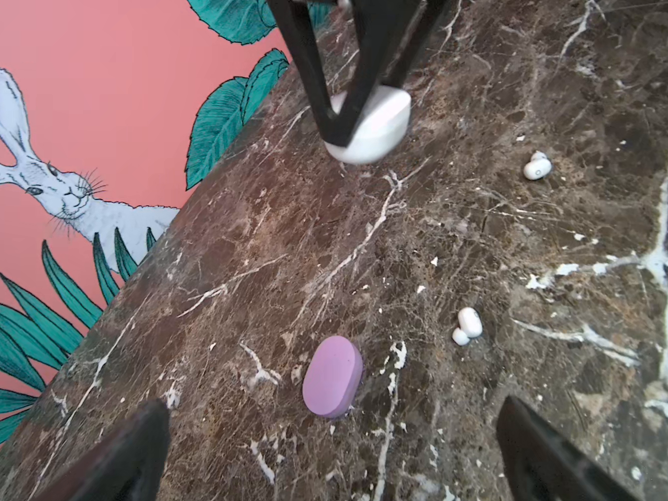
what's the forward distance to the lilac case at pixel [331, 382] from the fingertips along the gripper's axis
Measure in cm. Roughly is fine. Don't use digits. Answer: thirteen centimetres
